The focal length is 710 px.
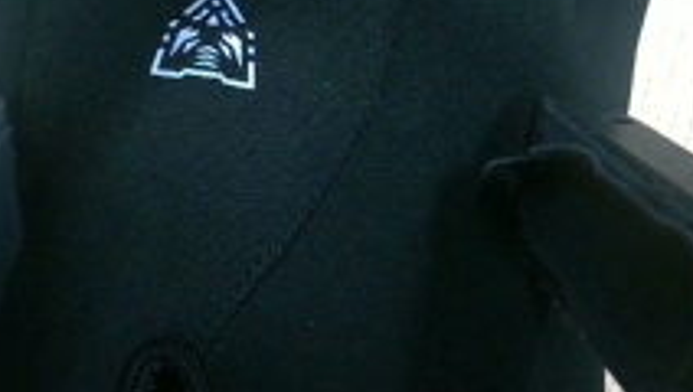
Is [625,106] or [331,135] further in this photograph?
[625,106]

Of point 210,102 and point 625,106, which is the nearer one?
point 210,102

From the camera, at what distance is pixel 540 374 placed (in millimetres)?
107

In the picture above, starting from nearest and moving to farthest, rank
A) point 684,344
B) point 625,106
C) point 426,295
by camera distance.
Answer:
1. point 684,344
2. point 426,295
3. point 625,106

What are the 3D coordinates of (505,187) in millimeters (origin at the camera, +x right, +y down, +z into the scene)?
(21, -1, 104)

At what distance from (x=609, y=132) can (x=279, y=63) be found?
0.136 ft

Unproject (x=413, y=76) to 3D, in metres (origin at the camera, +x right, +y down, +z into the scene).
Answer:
(0.009, -0.016, 0.099)

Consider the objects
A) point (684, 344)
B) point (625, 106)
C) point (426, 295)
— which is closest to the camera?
point (684, 344)

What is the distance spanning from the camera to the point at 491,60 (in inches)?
4.02

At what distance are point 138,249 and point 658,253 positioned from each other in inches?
2.33

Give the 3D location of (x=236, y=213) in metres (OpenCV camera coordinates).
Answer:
(-0.014, 0.002, 0.091)

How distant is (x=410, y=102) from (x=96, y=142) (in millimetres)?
42

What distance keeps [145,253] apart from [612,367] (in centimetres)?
5.7

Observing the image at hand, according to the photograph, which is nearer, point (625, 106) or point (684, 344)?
point (684, 344)

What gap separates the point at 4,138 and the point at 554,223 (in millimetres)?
70

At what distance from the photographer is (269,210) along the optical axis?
92 mm

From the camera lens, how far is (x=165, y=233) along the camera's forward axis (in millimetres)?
90

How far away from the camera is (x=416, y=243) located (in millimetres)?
100

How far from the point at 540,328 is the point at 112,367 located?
59mm

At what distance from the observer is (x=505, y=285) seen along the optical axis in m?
0.10

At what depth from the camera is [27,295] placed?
88 mm

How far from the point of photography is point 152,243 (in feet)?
0.29

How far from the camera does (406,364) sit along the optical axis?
10.2 cm
